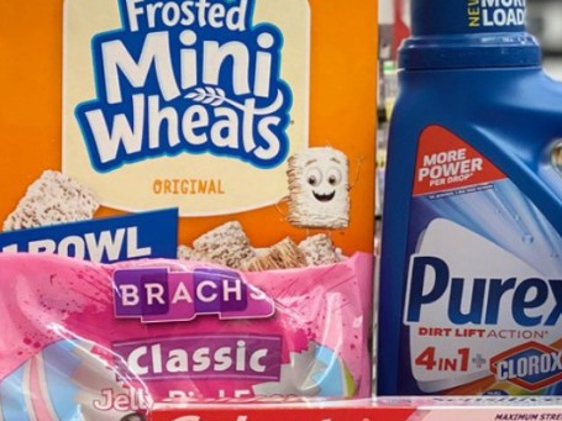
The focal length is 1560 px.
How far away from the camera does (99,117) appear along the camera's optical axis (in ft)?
3.73

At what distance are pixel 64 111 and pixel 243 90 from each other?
0.42 ft

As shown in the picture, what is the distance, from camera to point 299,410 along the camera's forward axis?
982 millimetres

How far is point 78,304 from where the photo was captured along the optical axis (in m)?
1.07

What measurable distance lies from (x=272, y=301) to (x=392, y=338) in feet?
0.34

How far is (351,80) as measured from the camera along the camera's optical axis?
3.75ft

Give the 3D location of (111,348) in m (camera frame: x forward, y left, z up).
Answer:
(1.07, 0.11, -0.09)

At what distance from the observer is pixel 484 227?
110 centimetres

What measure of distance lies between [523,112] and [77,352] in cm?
35

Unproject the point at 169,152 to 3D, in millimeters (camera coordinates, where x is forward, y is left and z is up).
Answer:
(1142, 80, 42)

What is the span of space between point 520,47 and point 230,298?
274 mm

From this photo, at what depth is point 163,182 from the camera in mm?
1139

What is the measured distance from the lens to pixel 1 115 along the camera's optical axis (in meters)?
1.13

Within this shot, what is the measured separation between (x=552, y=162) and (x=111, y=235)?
36 cm

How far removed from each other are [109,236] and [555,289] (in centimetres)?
32

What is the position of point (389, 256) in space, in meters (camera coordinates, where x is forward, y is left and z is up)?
(1.13, -0.08, -0.03)

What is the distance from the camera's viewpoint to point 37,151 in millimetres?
1133

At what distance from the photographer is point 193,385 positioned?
1.07 meters
